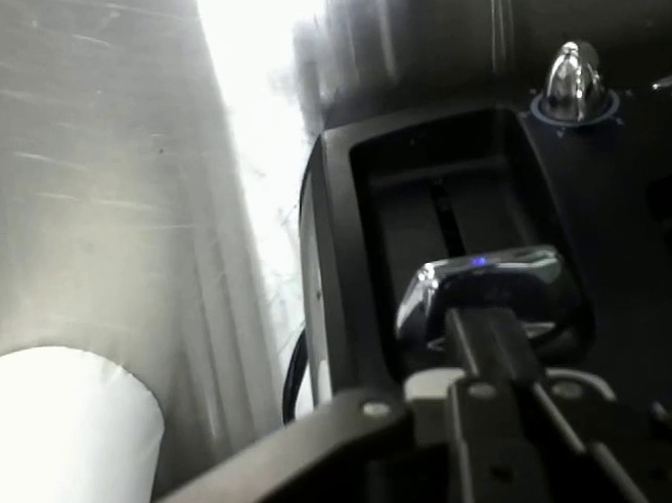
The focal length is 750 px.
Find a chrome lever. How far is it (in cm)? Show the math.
Pixel: (484, 275)
Edge pixels: (398, 308), (576, 287)
Size in the image = sqrt((576 - 398)^2 + (308 - 287)^2) = 179 px
Physical size: about 4.5 cm
Distance = focal length * physical size / size in the image = 750 * 4.5 / 179 = 18.9 cm
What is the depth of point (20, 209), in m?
0.296
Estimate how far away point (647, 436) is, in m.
0.112
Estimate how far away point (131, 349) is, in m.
0.339
